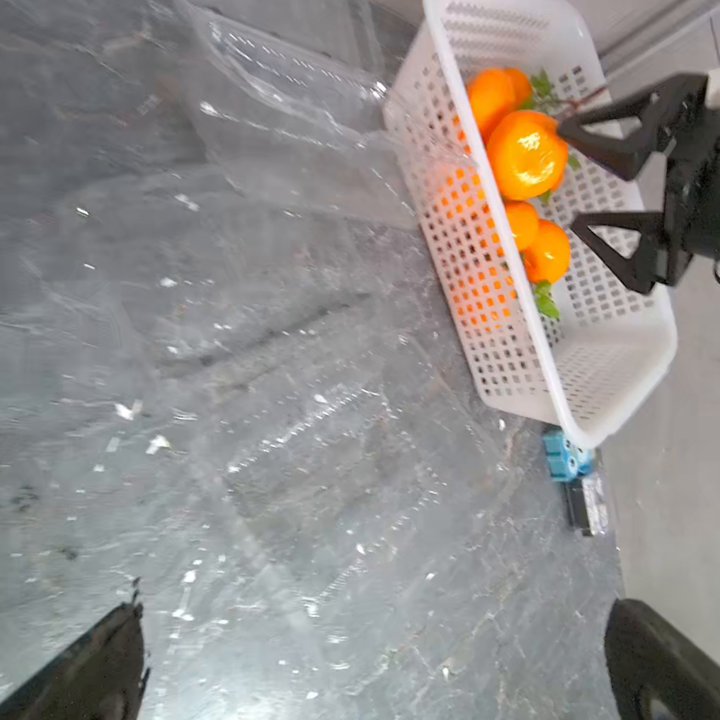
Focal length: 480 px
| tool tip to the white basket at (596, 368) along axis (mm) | 367 |
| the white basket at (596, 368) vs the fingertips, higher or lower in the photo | higher |
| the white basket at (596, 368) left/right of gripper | right |
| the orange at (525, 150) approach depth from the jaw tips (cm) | 36.8 |
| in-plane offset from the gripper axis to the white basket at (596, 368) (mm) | right 219 / down 128 |
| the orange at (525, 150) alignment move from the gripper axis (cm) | right 12.2 / up 6.2 |
